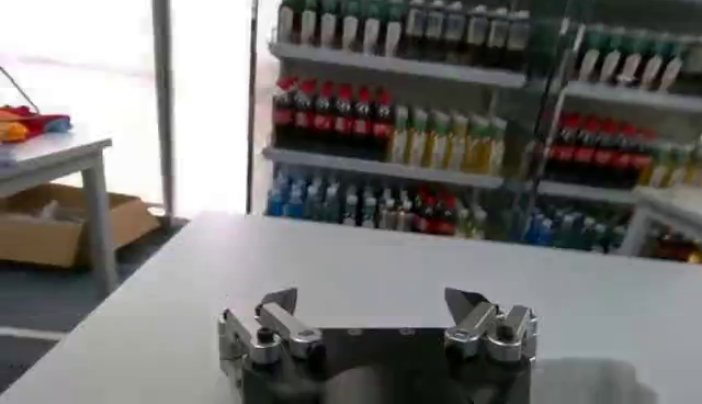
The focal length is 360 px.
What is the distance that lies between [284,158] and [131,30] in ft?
4.015

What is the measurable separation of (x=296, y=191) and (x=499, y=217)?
77.7 cm

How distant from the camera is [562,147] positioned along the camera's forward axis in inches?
52.43

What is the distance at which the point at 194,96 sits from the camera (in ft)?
6.284

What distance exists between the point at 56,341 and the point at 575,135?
77.56 inches

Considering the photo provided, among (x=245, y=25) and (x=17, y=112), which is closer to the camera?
(x=17, y=112)

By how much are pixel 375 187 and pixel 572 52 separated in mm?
830

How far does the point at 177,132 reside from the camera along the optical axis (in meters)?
1.980

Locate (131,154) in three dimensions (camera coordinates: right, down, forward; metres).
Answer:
(-1.247, -0.295, 2.028)

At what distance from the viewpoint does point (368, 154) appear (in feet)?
4.409

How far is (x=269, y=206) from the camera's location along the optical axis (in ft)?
4.551

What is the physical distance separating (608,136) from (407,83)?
0.797 m

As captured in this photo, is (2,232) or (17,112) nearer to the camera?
(17,112)

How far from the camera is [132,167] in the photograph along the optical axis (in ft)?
6.734

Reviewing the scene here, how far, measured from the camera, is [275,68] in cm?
162.7

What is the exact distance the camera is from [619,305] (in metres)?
0.463

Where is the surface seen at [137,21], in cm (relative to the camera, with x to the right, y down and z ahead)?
(-107.2, -92.5, 179.3)

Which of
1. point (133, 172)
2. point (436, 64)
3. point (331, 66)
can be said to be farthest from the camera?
point (133, 172)

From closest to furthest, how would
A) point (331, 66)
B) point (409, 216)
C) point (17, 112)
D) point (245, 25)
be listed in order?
1. point (17, 112)
2. point (409, 216)
3. point (331, 66)
4. point (245, 25)

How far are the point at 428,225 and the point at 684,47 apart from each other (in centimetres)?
106.8

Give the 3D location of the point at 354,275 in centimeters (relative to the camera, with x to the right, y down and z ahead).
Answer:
(0.3, 8.6, 45.6)

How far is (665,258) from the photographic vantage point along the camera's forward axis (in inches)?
56.38

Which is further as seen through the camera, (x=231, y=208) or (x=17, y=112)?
(x=231, y=208)
